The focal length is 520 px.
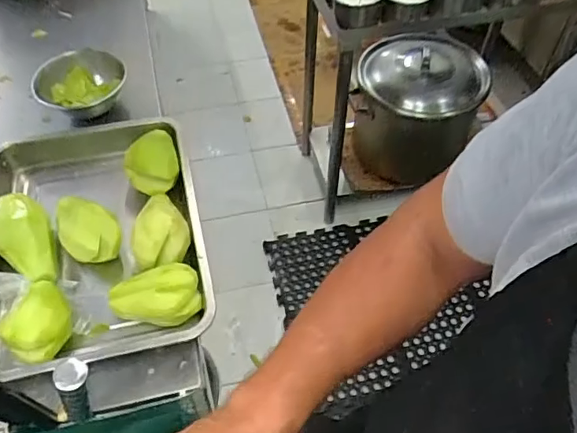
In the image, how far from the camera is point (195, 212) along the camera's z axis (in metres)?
0.688

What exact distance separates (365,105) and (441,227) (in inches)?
53.70

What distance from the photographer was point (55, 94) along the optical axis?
2.973 ft

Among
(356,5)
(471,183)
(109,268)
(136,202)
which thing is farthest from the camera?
(356,5)

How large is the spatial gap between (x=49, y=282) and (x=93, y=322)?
0.075 metres

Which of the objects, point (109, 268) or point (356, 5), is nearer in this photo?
point (109, 268)

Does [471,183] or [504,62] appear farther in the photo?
[504,62]

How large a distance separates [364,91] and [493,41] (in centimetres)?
42.2

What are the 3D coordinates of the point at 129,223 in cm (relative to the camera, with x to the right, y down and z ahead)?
(-23.8, 1.0, 77.3)

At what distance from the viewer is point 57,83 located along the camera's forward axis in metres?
0.900

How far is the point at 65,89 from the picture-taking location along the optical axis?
911mm

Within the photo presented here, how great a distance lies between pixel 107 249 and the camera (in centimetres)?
67.1

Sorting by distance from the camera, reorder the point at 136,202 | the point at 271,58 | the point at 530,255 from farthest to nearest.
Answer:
the point at 271,58
the point at 136,202
the point at 530,255

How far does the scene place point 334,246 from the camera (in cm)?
174.2

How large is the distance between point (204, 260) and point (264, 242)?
1.062m

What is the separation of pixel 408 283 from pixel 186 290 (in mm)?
280

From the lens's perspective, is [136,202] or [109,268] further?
[136,202]

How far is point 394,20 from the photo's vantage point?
126.9cm

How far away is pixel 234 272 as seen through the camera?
1.629m

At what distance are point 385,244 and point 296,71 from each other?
1.944 meters

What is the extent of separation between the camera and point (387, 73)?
5.423ft

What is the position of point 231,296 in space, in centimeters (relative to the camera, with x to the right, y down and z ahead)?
(-17.7, 24.5, 159.9)

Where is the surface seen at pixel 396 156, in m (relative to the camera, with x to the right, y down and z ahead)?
(0.351, -0.196, 1.717)
